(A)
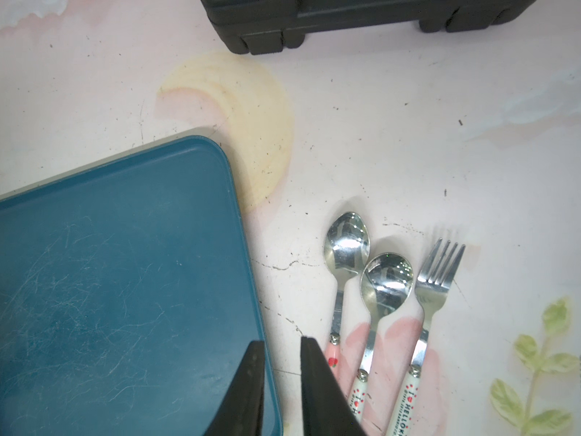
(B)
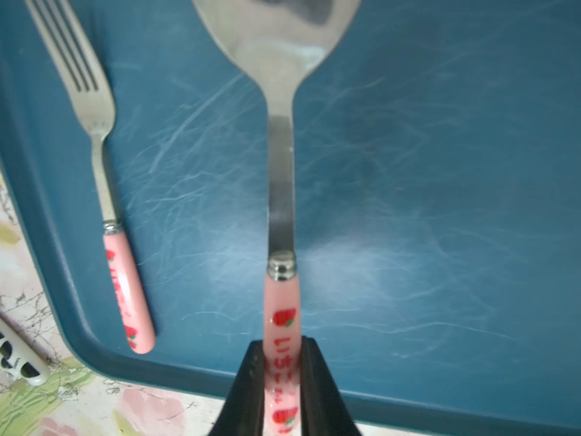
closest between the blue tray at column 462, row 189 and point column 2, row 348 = the blue tray at column 462, row 189
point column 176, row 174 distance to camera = 12.3 centimeters
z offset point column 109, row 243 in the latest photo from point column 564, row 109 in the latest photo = 2.7 centimeters
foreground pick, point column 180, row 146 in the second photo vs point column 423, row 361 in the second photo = point column 180, row 146 in the second photo
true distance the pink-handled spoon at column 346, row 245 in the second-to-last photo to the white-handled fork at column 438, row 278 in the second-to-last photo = 7.8 centimeters
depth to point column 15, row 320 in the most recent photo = 18.5 centimeters
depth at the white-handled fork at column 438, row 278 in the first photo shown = 19.8 centimeters
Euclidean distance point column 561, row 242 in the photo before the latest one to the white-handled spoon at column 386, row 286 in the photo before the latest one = 13.3 centimeters
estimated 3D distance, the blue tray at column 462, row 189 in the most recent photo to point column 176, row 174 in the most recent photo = 13.9 centimeters
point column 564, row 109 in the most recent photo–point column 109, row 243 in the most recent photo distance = 22.0 centimeters
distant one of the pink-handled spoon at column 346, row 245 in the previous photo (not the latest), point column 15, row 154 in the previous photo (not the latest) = point column 15, row 154 in the previous photo (not the latest)
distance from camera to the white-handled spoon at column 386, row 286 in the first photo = 18.0 centimeters
